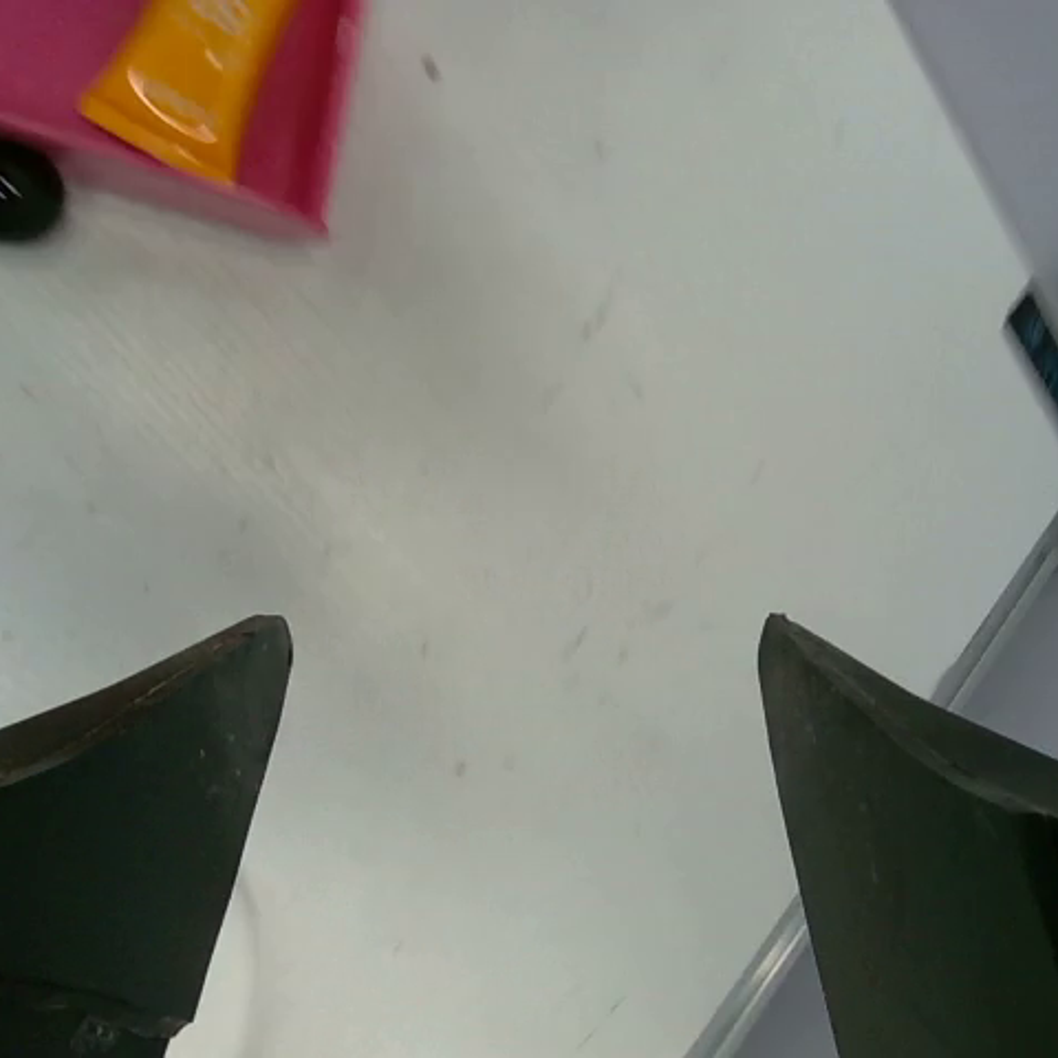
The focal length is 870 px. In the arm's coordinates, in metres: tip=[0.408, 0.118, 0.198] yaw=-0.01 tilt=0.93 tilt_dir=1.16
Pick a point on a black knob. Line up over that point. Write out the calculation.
Black knob: at (7, 192)
Going straight down, the gripper lands at: (305, 559)
Gap right in the picture: about -0.087 m
Gap up in the picture: about 0.104 m
Picture right, in the arm's axes = (cos(yaw), sin(yaw)) = (cos(-0.01), sin(-0.01)) = (1.000, -0.010)
Picture up, in the arm's axes = (-sin(yaw), cos(yaw)) = (0.010, 1.000)
Move = gap right * picture right + gap up * picture up = -0.087 * (1.000, -0.010) + 0.104 * (0.010, 1.000) = (-0.086, 0.105) m
New position = tip + move = (0.408, 0.118) + (-0.086, 0.105) = (0.322, 0.223) m
Distance to move = sqrt((-0.086)^2 + 0.105^2) = 0.136 m
Lined up before the move (within 0.02 m)? 0.136 >= 0.02, so no
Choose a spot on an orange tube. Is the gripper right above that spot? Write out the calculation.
Orange tube: at (177, 87)
Going straight down, the gripper lands at: (305, 559)
Gap right in the picture: about -0.044 m
Gap up in the picture: about 0.144 m
Picture right, in the arm's axes = (cos(yaw), sin(yaw)) = (cos(-0.01), sin(-0.01)) = (1.000, -0.010)
Picture up, in the arm's axes = (-sin(yaw), cos(yaw)) = (0.010, 1.000)
Move = gap right * picture right + gap up * picture up = -0.044 * (1.000, -0.010) + 0.144 * (0.010, 1.000) = (-0.043, 0.144) m
New position = tip + move = (0.408, 0.118) + (-0.043, 0.144) = (0.365, 0.262) m
Distance to move = sqrt((-0.043)^2 + 0.144^2) = 0.150 m
Lined up (within 0.02 m)? 0.150 >= 0.02, so no
